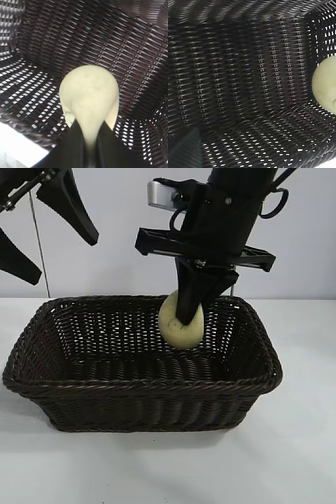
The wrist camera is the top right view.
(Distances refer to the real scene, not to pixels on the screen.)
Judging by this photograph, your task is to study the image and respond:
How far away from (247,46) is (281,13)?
0.171ft

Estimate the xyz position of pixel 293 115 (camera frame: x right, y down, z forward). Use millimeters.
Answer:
(48, 37, 311)

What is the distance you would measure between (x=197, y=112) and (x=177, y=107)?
0.021 m

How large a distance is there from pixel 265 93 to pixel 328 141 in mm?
93

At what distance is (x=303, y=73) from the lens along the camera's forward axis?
345 millimetres

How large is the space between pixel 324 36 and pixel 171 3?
0.194m

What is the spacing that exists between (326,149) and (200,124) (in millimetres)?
130

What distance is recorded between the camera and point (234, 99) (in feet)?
0.983

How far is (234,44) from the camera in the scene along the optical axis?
0.293m

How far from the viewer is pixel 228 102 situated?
0.295m

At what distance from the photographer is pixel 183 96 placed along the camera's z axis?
0.272m

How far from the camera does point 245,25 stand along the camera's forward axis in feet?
0.988

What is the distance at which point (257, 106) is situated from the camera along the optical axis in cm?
31.8

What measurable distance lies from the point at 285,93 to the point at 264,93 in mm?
31

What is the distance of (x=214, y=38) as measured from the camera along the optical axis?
0.282 m

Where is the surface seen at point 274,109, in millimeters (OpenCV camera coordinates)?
(28, 32, 327)

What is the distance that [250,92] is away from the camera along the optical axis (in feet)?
1.018

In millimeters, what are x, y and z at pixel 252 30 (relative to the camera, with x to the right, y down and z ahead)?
(1, -61, 308)
